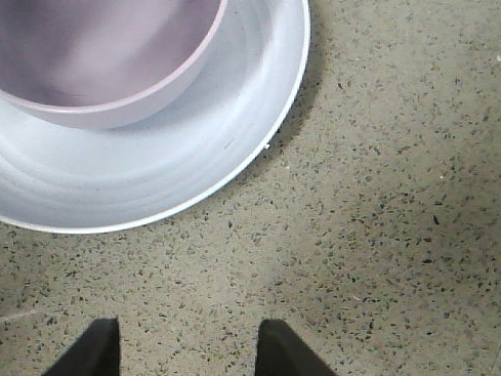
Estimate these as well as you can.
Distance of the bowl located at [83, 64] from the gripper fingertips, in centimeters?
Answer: around 21.2 cm
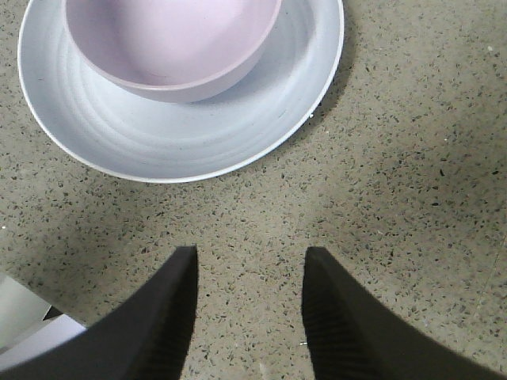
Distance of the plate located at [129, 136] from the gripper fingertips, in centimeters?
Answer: around 17.6 cm
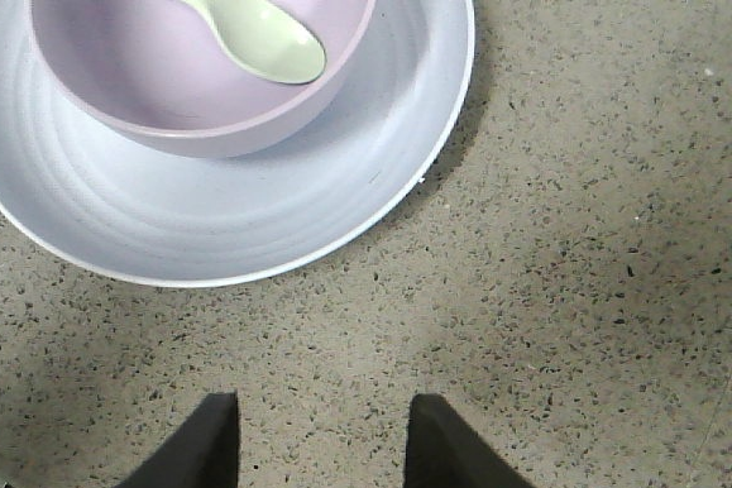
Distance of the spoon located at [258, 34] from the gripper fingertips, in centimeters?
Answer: around 20.9 cm
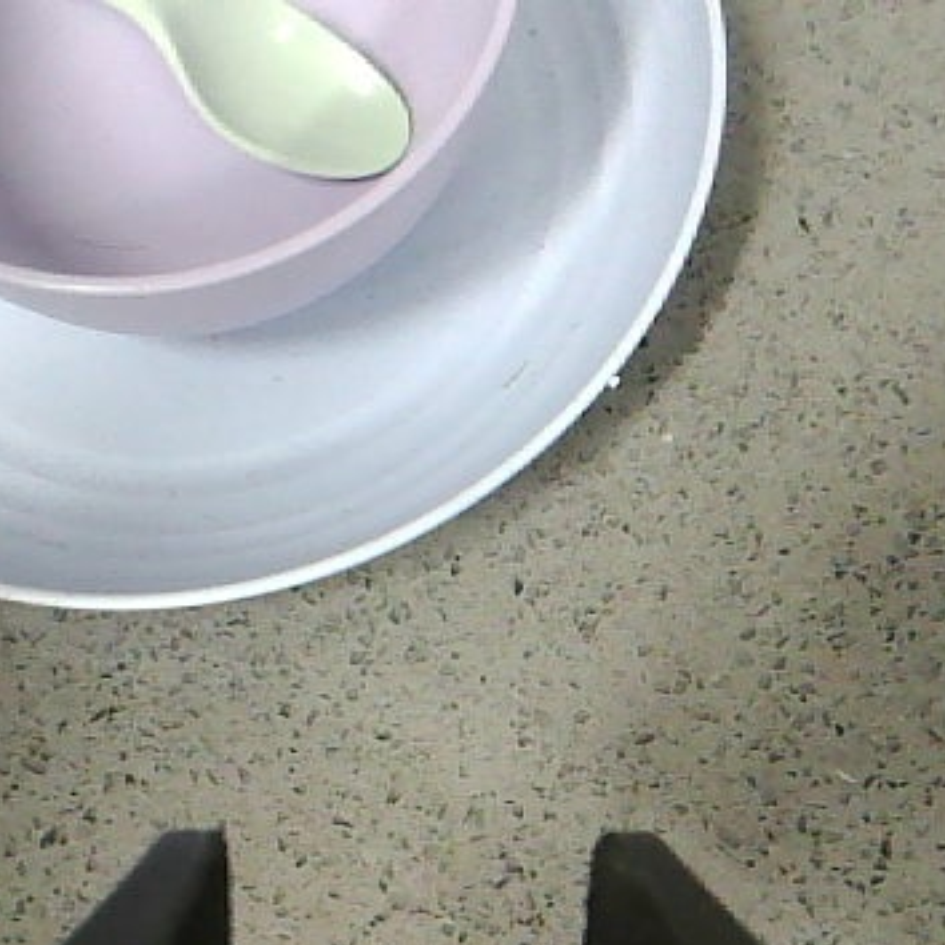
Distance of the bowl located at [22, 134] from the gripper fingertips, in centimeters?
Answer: around 22.1 cm
